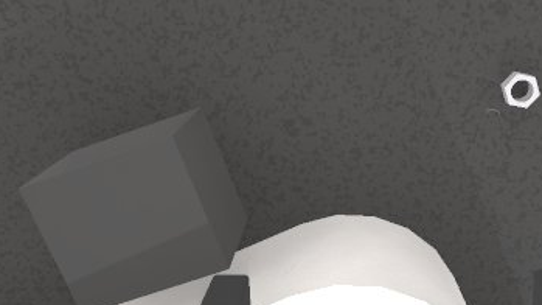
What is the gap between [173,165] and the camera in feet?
0.567

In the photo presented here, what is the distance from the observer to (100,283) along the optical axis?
185mm

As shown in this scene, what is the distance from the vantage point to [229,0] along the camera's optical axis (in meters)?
0.194

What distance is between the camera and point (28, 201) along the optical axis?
0.180m

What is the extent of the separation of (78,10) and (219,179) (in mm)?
67

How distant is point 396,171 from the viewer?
20.4cm

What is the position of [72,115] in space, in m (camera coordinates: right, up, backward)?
(-0.062, 0.012, -0.210)

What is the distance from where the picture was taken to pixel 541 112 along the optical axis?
7.60 inches

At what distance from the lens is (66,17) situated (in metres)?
0.201

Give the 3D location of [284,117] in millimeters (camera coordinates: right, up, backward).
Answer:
(5, 11, -203)

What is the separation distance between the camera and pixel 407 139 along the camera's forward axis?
0.657ft

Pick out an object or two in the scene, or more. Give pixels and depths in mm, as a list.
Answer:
- block [138, 212]: 178 mm
- nut [527, 97]: 190 mm
